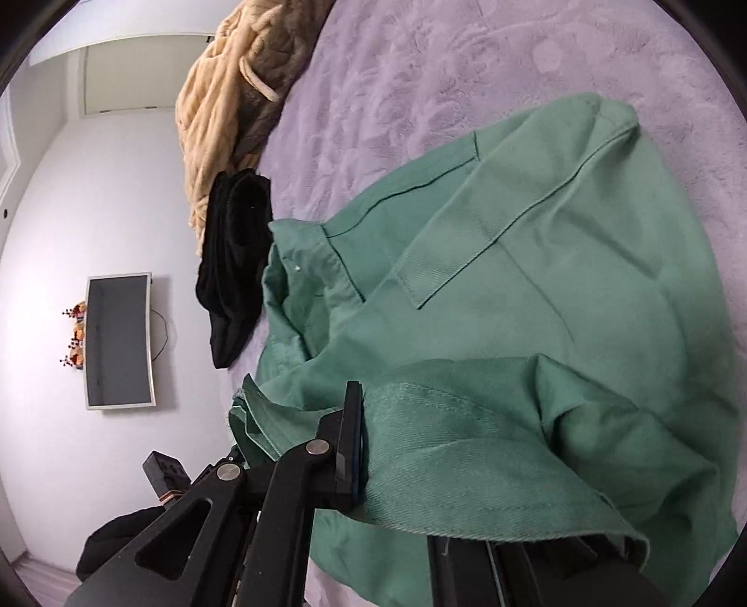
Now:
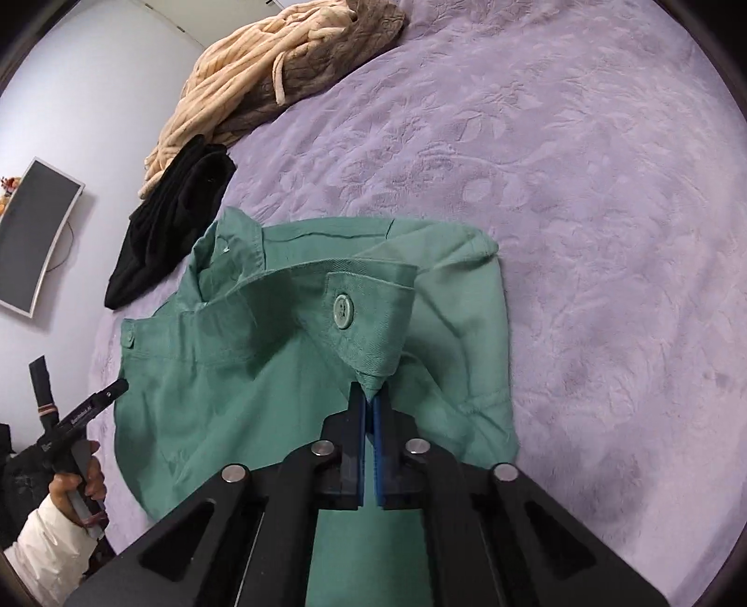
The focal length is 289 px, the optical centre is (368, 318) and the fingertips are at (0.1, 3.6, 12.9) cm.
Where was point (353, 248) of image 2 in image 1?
[442, 193]
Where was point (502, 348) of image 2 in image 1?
[711, 271]
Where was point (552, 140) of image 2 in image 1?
out of view
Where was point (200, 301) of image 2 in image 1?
[296, 334]
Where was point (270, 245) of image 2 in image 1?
[340, 240]
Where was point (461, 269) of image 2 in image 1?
[615, 162]
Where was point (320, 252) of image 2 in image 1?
[401, 218]
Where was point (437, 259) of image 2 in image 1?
[575, 157]
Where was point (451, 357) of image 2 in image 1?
[658, 318]
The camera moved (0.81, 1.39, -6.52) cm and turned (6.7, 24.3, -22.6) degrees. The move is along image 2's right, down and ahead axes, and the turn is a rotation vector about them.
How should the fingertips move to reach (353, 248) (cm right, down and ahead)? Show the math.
Match in image 1: (442, 193)
Lens distortion: small
Without the rotation = (442, 193) rotated by (-6.7, -24.3, 22.6) degrees = (353, 247)
Parallax in y = 247 − 248 = -1 px, too small to triangulate
Estimated depth ≈ 20.8 cm
Right of the camera = (x − centre x) × depth / focal length = (353 − 368) × 20.8 / 289 = -1.1 cm
Down from the camera = (y − centre y) × depth / focal length = (248 − 318) × 20.8 / 289 = -5.0 cm
Offset = (right, down, depth) − fingertips = (-1.1, -5.0, 20.8) − (0.1, 3.6, 12.9) = (-1.2, -8.6, 7.9) cm
Between the fingers? no
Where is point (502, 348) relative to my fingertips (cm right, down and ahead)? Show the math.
Match in image 1: (711, 271)
Lens distortion: too large to triangulate
Estimated depth ≈ 14.3 cm
Right of the camera ≈ 7.2 cm
Down from the camera ≈ 1.6 cm
Offset = (right, down, depth) − fingertips = (7.2, 1.6, 14.3) − (0.1, 3.6, 12.9) = (7.1, -2.0, 1.4) cm
Between the fingers? no
